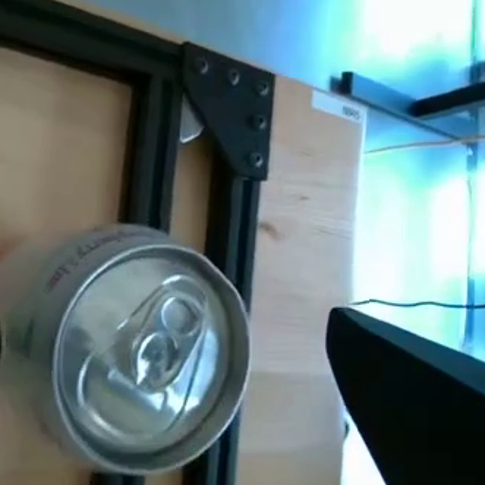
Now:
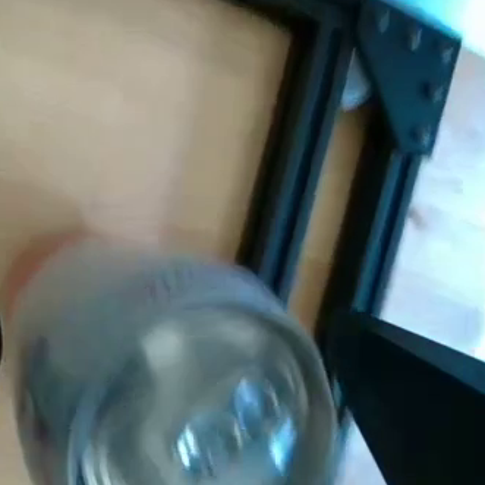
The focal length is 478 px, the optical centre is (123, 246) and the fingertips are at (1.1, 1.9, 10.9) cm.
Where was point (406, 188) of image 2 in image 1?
[252, 208]
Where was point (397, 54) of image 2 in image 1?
[220, 93]
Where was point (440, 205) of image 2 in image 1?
[290, 216]
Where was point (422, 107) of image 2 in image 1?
[251, 135]
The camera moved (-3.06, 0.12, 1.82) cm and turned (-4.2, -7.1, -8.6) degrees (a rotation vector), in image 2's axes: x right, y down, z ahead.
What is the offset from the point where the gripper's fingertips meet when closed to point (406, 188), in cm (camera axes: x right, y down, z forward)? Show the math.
Same point in image 1: (252, 208)
Lens distortion: small
With the camera's turn undone = (252, 208) rotated by (4.2, 7.1, 8.6) degrees = (326, 196)
Disparity in x = 326 − 406 = -80 px
Pixels from centre = 326 − 123 = 203 px
Depth = (focal length × move right − pixels from centre × move ahead) / disparity = (478 × (-3.06) − 203 × 1.82) / (-80) = (-1462.68 − 369.46) / (-80) = -1832.14 / (-80) = 22.9 cm
Right of the camera = (x − centre x) × depth / focal length = (406 − 123) × 22.9 / 478 = 13.6 cm
Down from the camera = (y − centre y) × depth / focal length = (188 − 246) × 22.9 / 478 = -2.8 cm
Offset = (right, down, depth) − fingertips = (13.6, -2.8, 22.9) − (1.1, 1.9, 10.9) = (12.5, -4.7, 12.0) cm
Would the fingertips close on that exact spot? no
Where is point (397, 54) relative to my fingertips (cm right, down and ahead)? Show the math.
Same point in image 1: (220, 93)
Lens distortion: small
With the camera's turn undone = (220, 93) rotated by (4.2, 7.1, 8.6) degrees = (313, 69)
Disparity in x = 313 − 397 = -84 px
Pixels from centre = 313 − 123 = 190 px
Depth = (focal length × move right − pixels from centre × move ahead) / disparity = (478 × (-3.06) − 190 × 1.82) / (-84) = (-1462.68 − 345.8) / (-84) = -1808.48 / (-84) = 21.5 cm
Right of the camera ≈ 12.5 cm
Down from the camera ≈ -8.7 cm
Offset = (right, down, depth) − fingertips = (12.5, -8.7, 21.5) − (1.1, 1.9, 10.9) = (11.4, -10.6, 10.6) cm
Would the fingertips close on that exact spot? no
